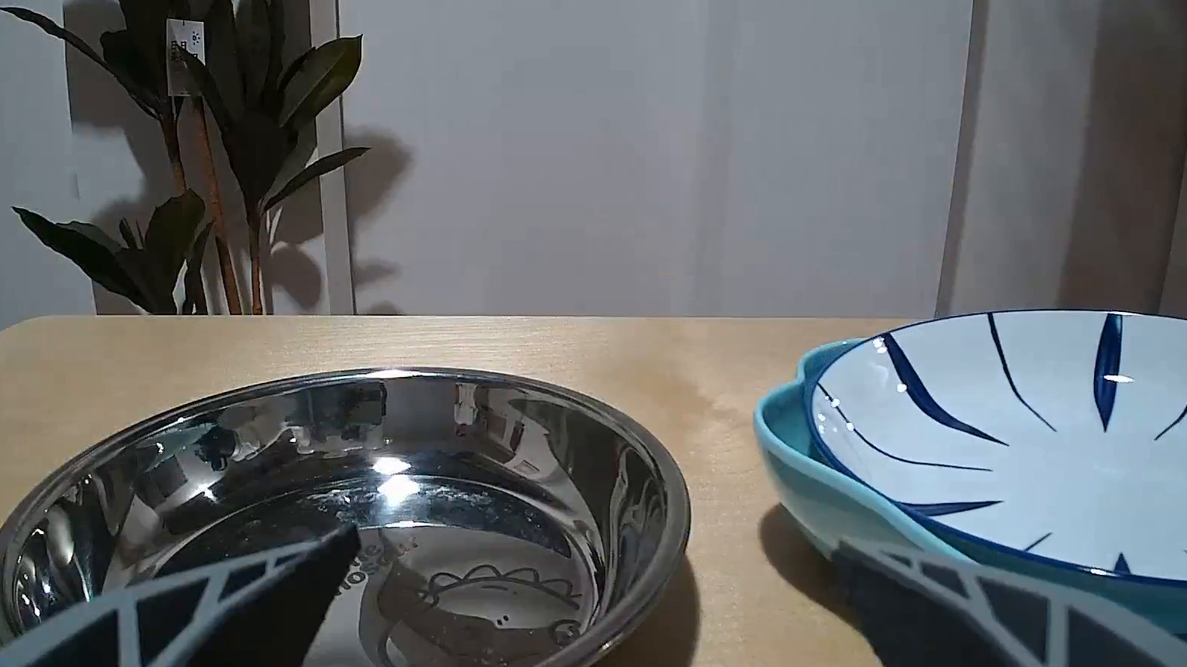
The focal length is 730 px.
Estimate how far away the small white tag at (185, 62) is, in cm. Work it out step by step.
Actual size ≈ 12.8 cm
Edges: (185, 20), (185, 97)
Apparent size = 97 - 20 = 77 px
Depth = focal length × actual size / apparent size = 730 × 12.8 / 77 = 121.4 cm
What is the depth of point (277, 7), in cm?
126.0
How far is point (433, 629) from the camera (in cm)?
20.9
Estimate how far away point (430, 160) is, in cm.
159.8
